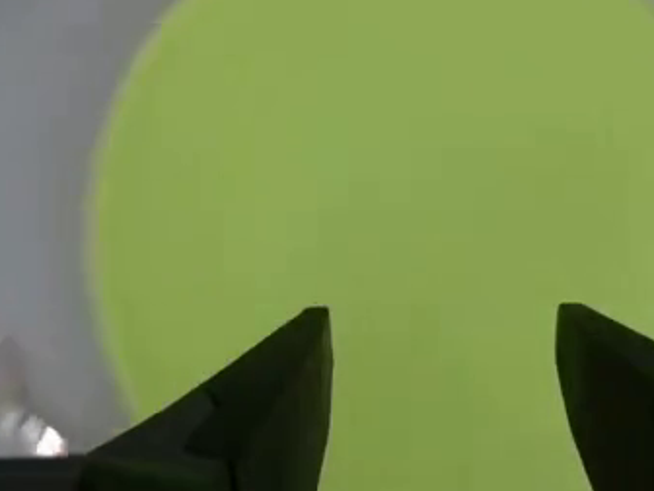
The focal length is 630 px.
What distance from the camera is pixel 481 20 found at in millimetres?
251

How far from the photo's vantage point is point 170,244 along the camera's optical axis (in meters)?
0.215

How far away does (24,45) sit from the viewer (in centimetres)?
23.5

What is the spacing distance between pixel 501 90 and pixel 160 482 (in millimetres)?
235

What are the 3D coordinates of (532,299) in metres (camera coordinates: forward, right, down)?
(0.240, 0.080, 0.021)

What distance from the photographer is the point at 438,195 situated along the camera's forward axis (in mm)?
241

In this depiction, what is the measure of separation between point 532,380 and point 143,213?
0.152 metres

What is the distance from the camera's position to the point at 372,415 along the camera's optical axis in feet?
0.739

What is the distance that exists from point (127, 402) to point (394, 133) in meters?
0.133

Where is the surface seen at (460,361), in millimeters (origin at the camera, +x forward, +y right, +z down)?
(232, 50, 43)

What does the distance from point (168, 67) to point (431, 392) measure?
146 mm

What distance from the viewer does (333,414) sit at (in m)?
0.224

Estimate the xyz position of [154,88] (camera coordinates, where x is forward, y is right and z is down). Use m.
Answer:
(0.214, -0.057, -0.052)

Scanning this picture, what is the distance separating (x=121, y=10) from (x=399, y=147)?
116mm

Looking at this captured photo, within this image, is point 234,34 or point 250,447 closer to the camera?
point 250,447

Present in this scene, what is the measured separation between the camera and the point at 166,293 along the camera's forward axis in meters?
0.212

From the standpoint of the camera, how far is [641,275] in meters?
0.246

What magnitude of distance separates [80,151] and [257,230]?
0.069 metres

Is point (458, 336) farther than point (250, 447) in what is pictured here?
Yes

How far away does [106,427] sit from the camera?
8.60 inches
